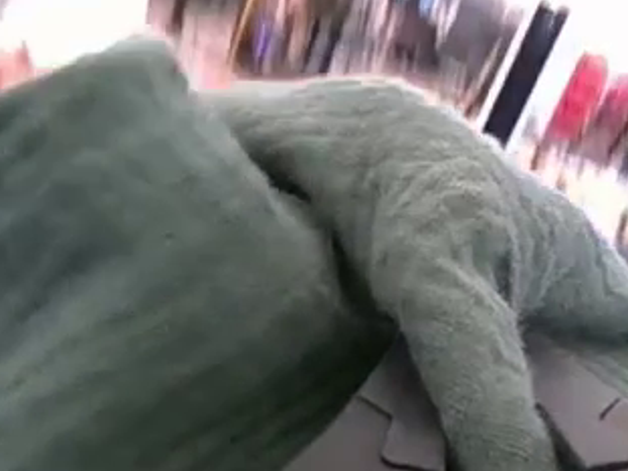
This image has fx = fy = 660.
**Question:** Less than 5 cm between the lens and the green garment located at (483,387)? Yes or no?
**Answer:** No

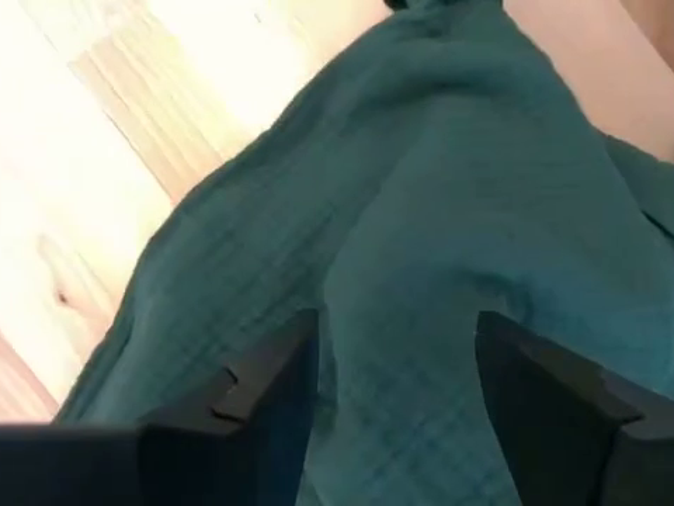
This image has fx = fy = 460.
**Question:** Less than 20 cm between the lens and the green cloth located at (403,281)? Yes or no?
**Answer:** Yes

